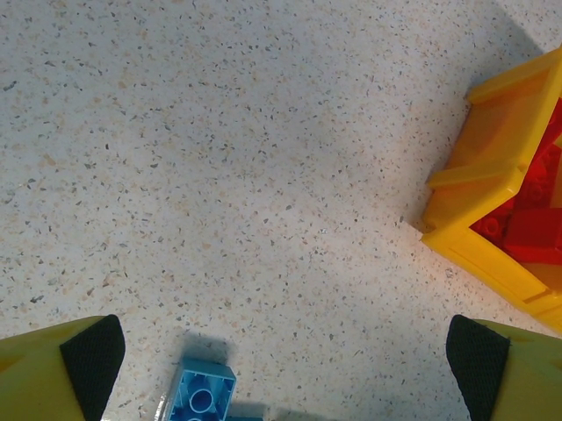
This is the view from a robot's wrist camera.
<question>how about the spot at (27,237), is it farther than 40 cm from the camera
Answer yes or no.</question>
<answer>no</answer>
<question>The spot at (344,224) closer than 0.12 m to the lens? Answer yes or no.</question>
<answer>no</answer>
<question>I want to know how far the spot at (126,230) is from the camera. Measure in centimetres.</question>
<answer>It's about 20.3 cm away.</answer>
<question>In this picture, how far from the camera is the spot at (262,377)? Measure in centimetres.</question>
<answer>Depth: 22.4 cm.</answer>
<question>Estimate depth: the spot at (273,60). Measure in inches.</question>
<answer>Roughly 9.5 in from the viewpoint.</answer>
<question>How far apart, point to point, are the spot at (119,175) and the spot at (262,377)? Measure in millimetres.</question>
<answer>It comes to 157 mm.</answer>
